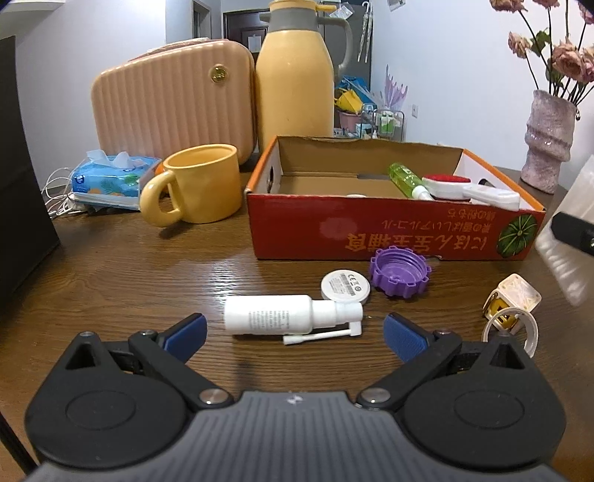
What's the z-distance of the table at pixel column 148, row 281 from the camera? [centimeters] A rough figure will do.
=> It's 24 cm away.
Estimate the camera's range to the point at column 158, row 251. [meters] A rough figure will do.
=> About 0.28 m from the camera.
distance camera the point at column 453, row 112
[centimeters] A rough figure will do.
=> Estimated at 114 cm.
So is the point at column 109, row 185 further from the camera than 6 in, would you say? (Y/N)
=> Y.
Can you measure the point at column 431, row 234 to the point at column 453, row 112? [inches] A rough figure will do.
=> Around 52 in.
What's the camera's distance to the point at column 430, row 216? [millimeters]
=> 225 mm.
